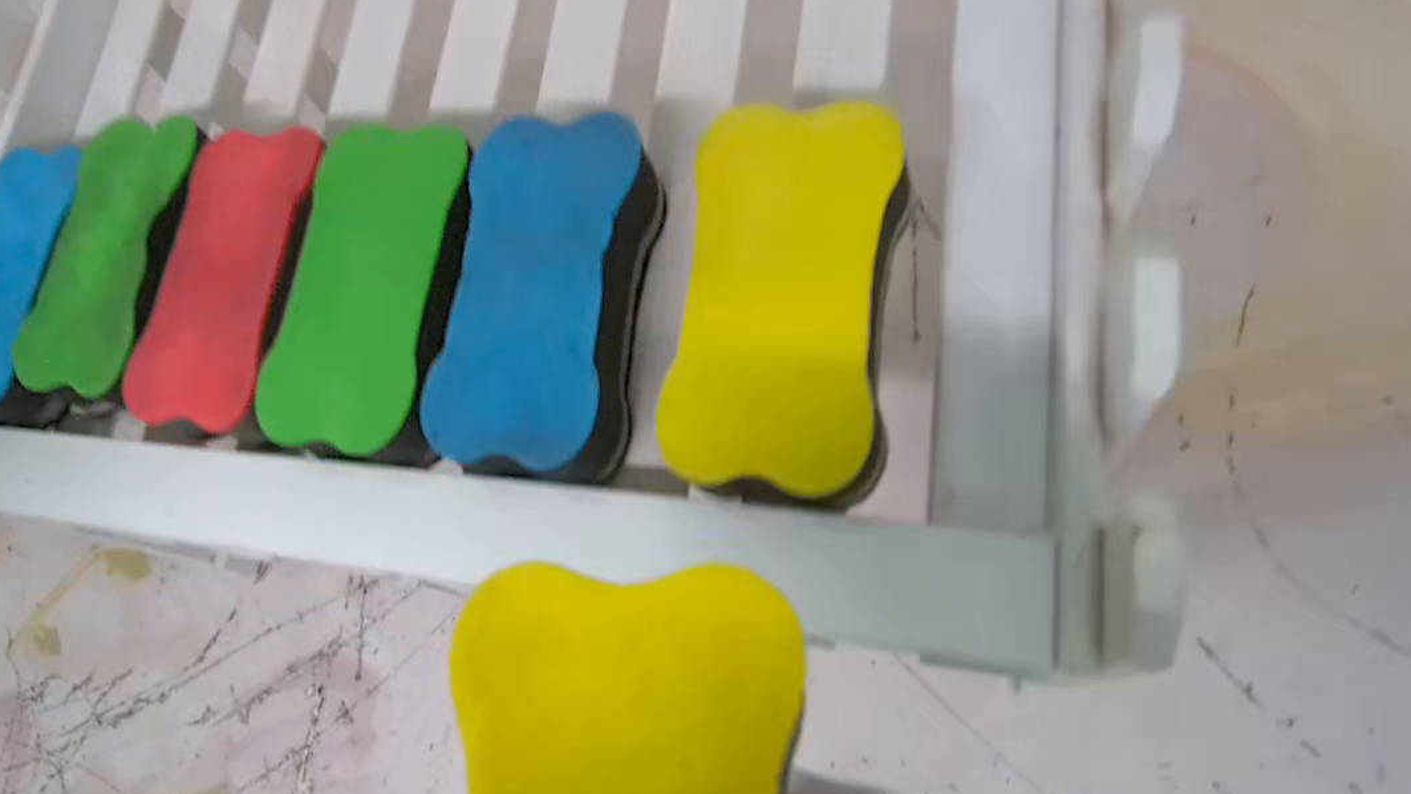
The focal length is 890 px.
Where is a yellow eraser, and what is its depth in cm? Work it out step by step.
Location: (769, 405)
Endpoints: (765, 484), (798, 113)
Size in pixels = √((798 - 765)² + (484 - 113)²) = 372 px
Physical size ≈ 6.6 cm
Distance from the camera = focal length × physical size / size in pixels = 890 × 6.6 / 372 = 15.8 cm
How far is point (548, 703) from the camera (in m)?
0.09
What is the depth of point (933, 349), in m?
0.17
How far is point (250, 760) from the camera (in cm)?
34.0
